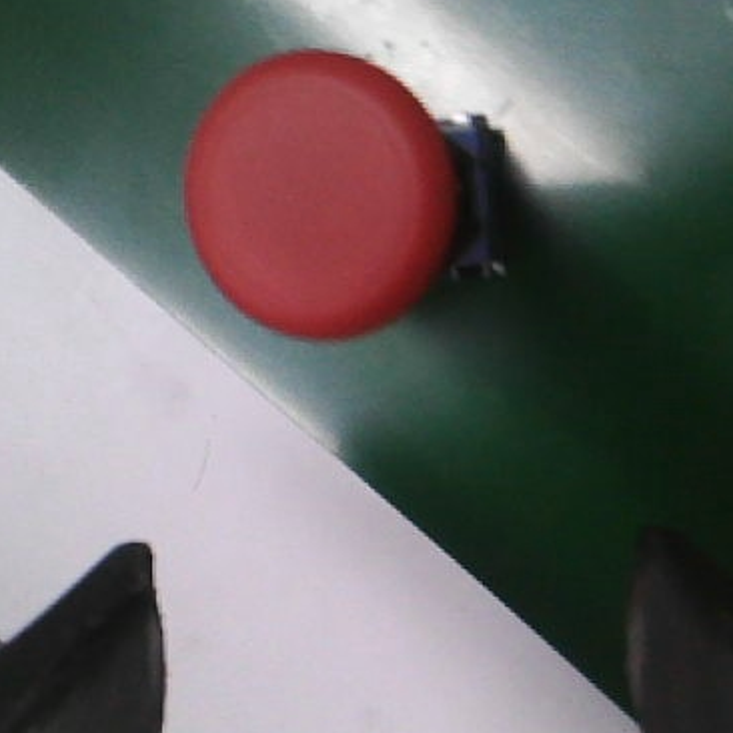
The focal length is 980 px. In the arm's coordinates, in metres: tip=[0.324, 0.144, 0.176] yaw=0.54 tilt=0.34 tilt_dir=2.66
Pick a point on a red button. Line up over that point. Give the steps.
Red button: at (319, 177)
Going straight down, the gripper lands at: (490, 466)
Gap right in the picture ≈ -0.015 m
Gap up in the picture ≈ 0.053 m
Picture right, in the arm's axes = (cos(yaw), sin(yaw)) = (cos(0.54), sin(0.54)) = (0.858, 0.514)
Picture up, in the arm's axes = (-sin(yaw), cos(yaw)) = (-0.514, 0.858)
Move = gap right × picture right + gap up × picture up = -0.015 × (0.858, 0.514) + 0.053 × (-0.514, 0.858) = (-0.040, 0.038) m
Goal = tip + move = (0.324, 0.144) + (-0.040, 0.038) = (0.284, 0.182) m
Distance to move = √((-0.040)² + 0.038²) = 0.055 m
Lined up before the move (within 0.02 m)? 0.055 ≥ 0.02, so no
